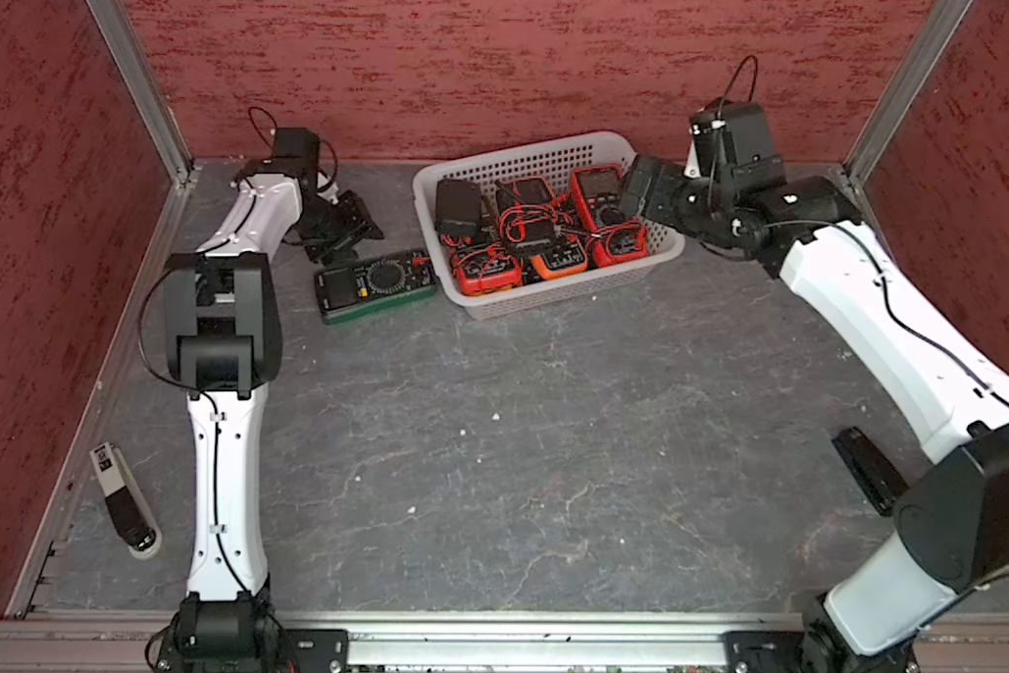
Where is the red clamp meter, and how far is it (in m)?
(618, 232), 1.017 m
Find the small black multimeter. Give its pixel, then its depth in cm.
(528, 212), 96.9 cm
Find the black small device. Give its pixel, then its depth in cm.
(456, 206), 106.1 cm
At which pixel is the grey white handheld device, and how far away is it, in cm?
(139, 531), 79.7 cm
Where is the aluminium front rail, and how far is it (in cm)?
(392, 663), 76.9 cm
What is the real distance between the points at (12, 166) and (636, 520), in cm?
85.6
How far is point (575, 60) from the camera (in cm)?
109.8
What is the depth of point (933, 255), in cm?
107.2
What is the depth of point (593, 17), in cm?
104.4
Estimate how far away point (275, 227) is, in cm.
76.2
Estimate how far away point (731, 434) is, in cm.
93.2
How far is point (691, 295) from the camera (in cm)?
106.9
